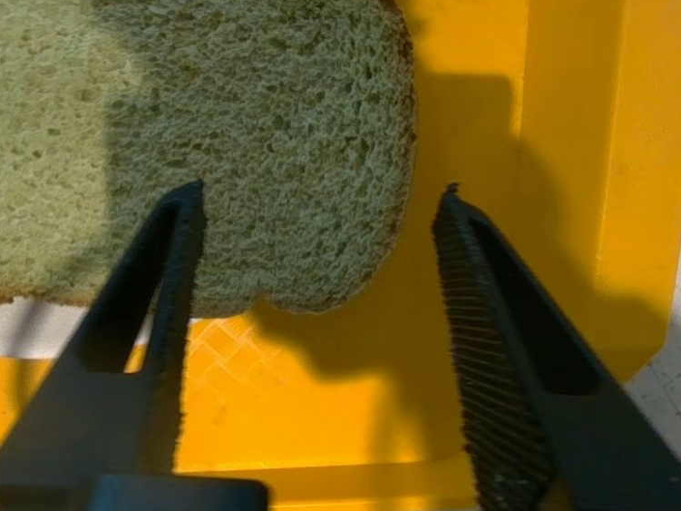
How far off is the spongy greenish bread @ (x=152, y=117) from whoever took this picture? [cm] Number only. 14.3
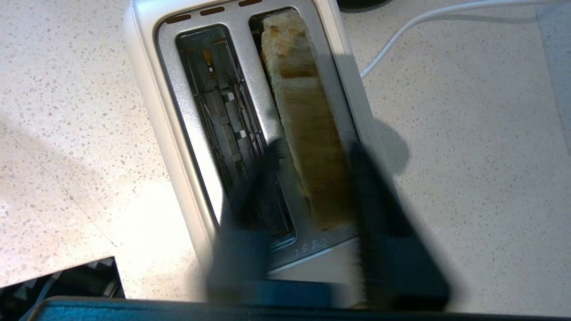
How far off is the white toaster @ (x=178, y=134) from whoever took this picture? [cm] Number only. 15.0
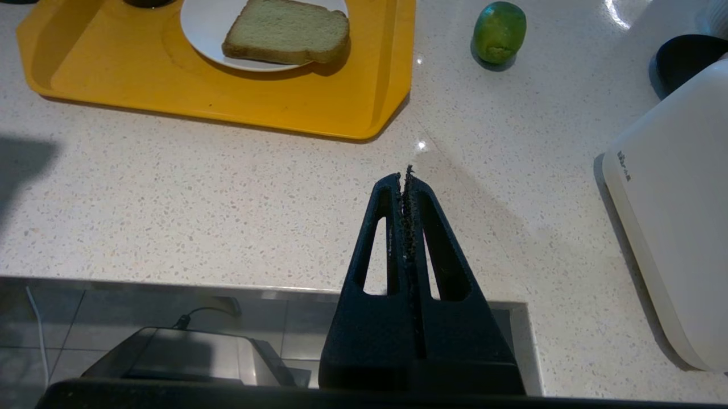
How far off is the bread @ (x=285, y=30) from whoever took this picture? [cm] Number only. 42.4
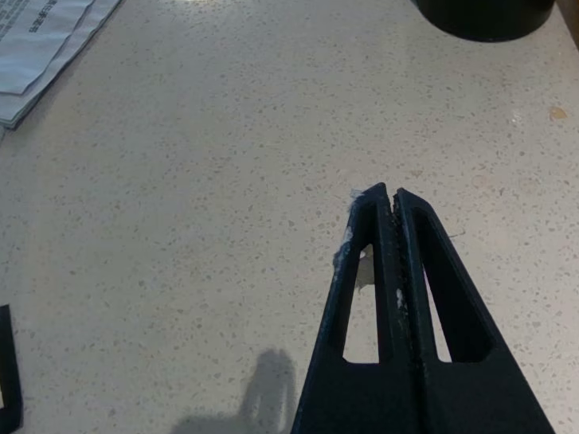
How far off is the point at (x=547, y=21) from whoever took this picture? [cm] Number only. 46.5
